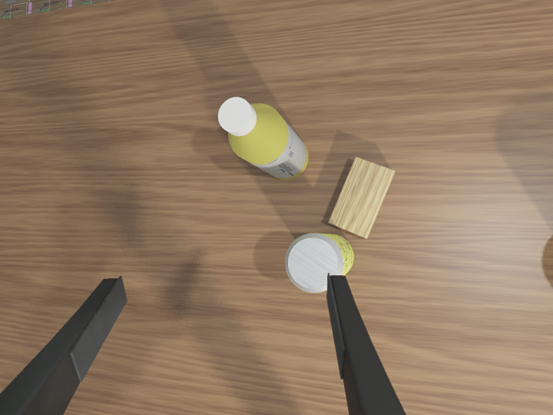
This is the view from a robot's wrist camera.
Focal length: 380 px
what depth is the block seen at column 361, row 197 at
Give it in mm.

approx. 434 millimeters

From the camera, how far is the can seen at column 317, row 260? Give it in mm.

approx. 334 millimeters

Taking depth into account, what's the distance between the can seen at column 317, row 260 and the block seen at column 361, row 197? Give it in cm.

approx. 13.1 centimeters

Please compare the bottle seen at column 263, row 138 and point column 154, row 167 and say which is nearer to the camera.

the bottle seen at column 263, row 138

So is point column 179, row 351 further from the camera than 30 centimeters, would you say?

yes

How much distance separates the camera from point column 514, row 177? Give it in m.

approx. 0.416 meters

